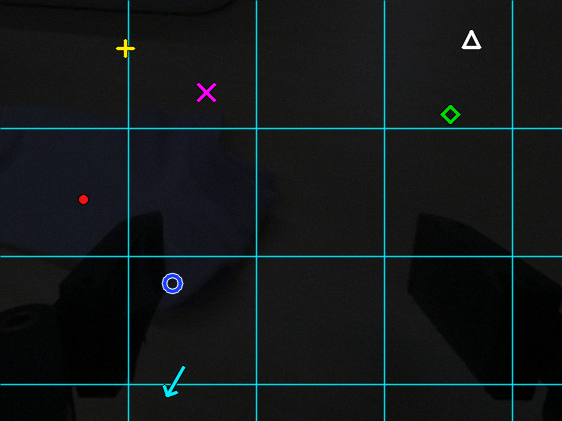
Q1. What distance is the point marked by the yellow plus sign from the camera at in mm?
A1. approx. 251 mm

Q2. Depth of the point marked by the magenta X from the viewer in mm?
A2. approx. 215 mm

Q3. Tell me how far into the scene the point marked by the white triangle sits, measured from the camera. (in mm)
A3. approx. 215 mm

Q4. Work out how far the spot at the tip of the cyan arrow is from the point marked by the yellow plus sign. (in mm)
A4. approx. 224 mm

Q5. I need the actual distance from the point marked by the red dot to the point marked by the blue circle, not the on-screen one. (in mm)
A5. approx. 66 mm

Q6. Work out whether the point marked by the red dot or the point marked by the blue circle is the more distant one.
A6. the point marked by the red dot

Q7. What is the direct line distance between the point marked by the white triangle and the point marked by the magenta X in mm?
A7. approx. 148 mm

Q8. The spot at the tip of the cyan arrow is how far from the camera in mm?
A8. approx. 127 mm

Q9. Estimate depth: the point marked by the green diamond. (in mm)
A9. approx. 186 mm

